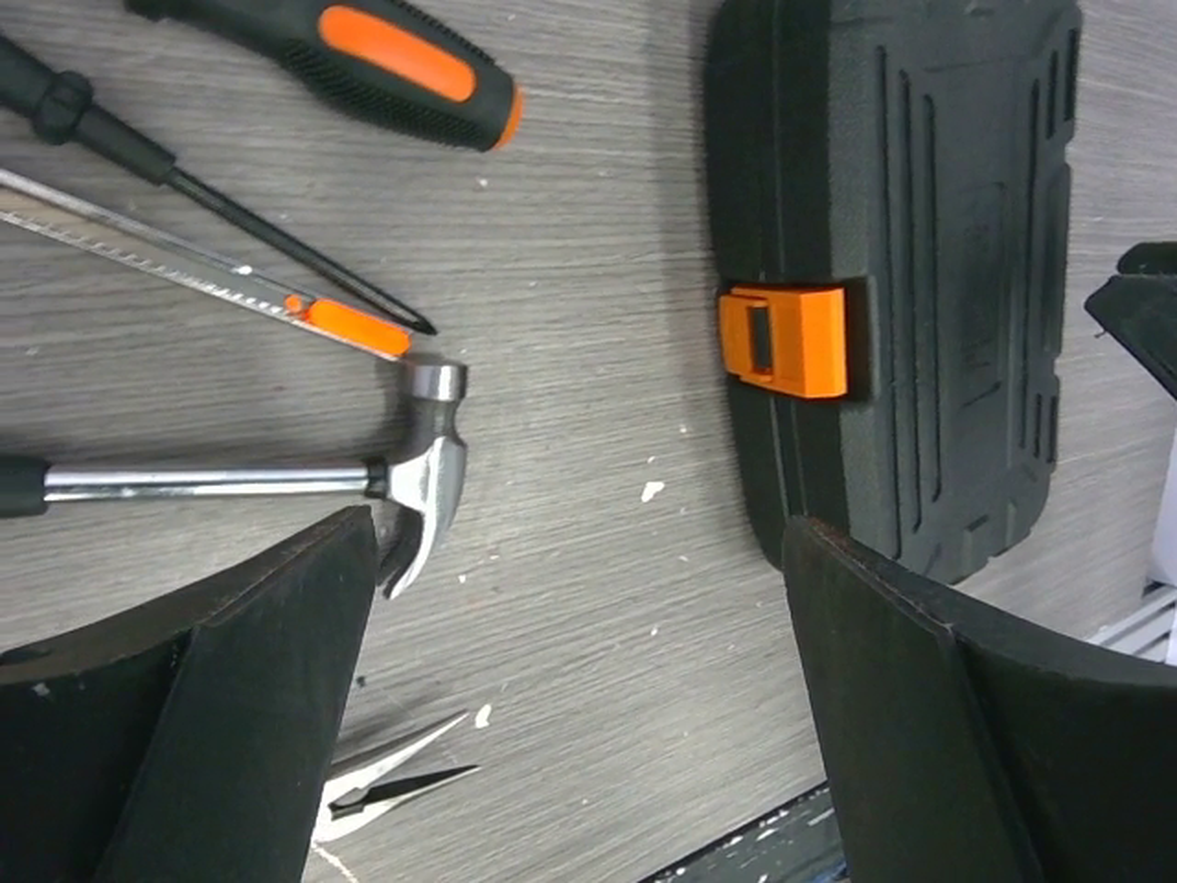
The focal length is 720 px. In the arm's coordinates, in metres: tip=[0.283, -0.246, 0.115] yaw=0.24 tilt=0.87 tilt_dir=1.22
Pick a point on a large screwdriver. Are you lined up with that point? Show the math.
Large screwdriver: pixel (377, 59)
Spot straight below the gripper: (431, 456)
Gap right in the picture ≈ -0.017 m
Gap up in the picture ≈ 0.104 m
Picture right, in the arm's axes = (cos(yaw), sin(yaw)) = (cos(0.24), sin(0.24)) = (0.971, 0.238)
Picture up, in the arm's axes = (-sin(yaw), cos(yaw)) = (-0.238, 0.971)
Move = gap right × picture right + gap up × picture up = -0.017 × (0.971, 0.238) + 0.104 × (-0.238, 0.971) = (-0.041, 0.097) m
Goal = tip + move = (0.283, -0.246) + (-0.041, 0.097) = (0.242, -0.149) m
Distance to move = √((-0.041)² + 0.097²) = 0.105 m
Lined up (within 0.02 m)? 0.105 ≥ 0.02, so no
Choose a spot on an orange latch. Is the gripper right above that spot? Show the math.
Orange latch: pixel (782, 335)
Spot straight below the gripper: (431, 456)
Gap right in the picture ≈ 0.119 m
Gap up in the picture ≈ 0.036 m
Picture right, in the arm's axes = (cos(yaw), sin(yaw)) = (cos(0.24), sin(0.24)) = (0.971, 0.238)
Picture up, in the arm's axes = (-sin(yaw), cos(yaw)) = (-0.238, 0.971)
Move = gap right × picture right + gap up × picture up = 0.119 × (0.971, 0.238) + 0.036 × (-0.238, 0.971) = (0.107, 0.063) m
Goal = tip + move = (0.283, -0.246) + (0.107, 0.063) = (0.390, -0.183) m
Distance to move = √(0.107² + 0.063²) = 0.124 m
Lined up (within 0.02 m)? 0.124 ≥ 0.02, so no
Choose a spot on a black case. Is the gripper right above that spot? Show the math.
Black case: pixel (889, 137)
Spot straight below the gripper: (431, 456)
Gap right in the picture ≈ 0.133 m
Gap up in the picture ≈ 0.098 m
Picture right, in the arm's axes = (cos(yaw), sin(yaw)) = (cos(0.24), sin(0.24)) = (0.971, 0.238)
Picture up, in the arm's axes = (-sin(yaw), cos(yaw)) = (-0.238, 0.971)
Move = gap right × picture right + gap up × picture up = 0.133 × (0.971, 0.238) + 0.098 × (-0.238, 0.971) = (0.106, 0.127) m
Goal = tip + move = (0.283, -0.246) + (0.106, 0.127) = (0.389, -0.119) m
Distance to move = √(0.106² + 0.127²) = 0.165 m
Lined up (within 0.02 m)? 0.165 ≥ 0.02, so no
